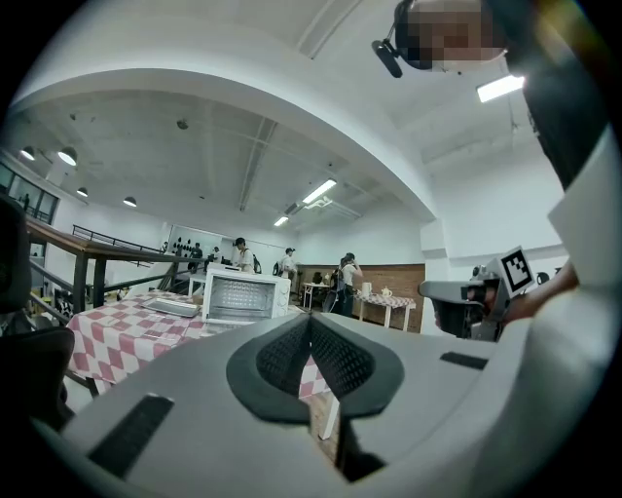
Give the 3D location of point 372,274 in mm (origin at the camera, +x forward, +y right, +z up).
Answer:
(3396, 1491, -621)

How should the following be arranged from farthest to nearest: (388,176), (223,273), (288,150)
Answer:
(288,150)
(388,176)
(223,273)

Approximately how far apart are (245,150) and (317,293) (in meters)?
4.348

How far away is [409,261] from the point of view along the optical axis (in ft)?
8.734

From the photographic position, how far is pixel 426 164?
204.5cm

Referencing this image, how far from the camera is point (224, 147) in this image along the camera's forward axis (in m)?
2.635

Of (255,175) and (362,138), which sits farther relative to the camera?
(255,175)

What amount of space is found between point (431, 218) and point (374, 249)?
1596 millimetres

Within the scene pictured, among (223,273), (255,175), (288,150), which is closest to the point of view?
(223,273)

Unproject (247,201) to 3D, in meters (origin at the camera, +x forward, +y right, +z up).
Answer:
(4.970, -2.318, 1.747)

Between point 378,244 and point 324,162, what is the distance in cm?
226.8

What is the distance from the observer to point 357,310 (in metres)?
3.537

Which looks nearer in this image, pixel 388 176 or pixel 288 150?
pixel 388 176

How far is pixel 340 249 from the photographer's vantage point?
448.2 centimetres

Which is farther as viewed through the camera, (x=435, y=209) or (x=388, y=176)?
(x=435, y=209)

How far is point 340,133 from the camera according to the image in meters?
0.960

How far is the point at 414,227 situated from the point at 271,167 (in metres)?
3.538

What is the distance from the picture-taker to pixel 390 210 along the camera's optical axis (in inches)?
126.79

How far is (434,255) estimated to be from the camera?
2.100m

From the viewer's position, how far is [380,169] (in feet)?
4.197

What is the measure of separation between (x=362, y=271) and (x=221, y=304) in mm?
3442

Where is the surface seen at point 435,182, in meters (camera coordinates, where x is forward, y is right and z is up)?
(2.100, 2.321, 1.219)

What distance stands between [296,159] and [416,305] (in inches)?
152.93
